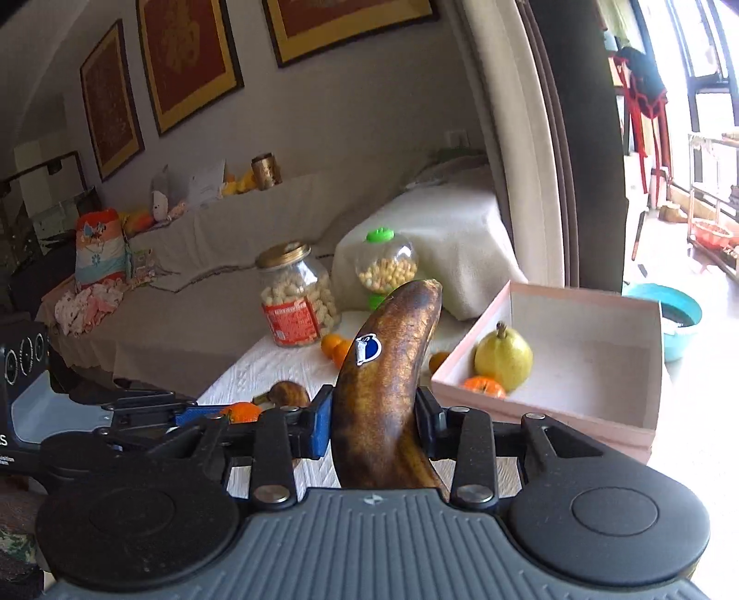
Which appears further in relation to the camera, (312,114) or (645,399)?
(312,114)

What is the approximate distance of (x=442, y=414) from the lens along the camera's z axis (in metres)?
0.101

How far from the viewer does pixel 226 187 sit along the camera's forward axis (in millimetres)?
1434

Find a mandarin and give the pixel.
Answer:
(485, 387)

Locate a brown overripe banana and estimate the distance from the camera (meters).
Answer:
(388, 369), 0.119 meters

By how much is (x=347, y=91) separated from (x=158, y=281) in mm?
1257

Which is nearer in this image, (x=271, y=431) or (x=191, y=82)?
(x=271, y=431)

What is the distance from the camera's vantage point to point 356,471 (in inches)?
3.80

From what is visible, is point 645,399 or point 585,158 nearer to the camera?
point 645,399

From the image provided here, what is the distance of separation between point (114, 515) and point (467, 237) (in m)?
0.457

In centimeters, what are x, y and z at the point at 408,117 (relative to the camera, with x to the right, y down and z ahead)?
(13.0, -71.8, 113.0)

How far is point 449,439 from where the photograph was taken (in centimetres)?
9.3

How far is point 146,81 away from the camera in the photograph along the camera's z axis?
134.4cm

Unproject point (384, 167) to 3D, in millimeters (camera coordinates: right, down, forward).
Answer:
(39, -467, 1053)

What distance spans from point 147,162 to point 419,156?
1.717m

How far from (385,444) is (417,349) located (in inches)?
1.66

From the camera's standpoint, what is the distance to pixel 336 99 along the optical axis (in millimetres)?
1171

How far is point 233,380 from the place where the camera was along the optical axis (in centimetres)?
47.5

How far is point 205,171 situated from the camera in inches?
60.76
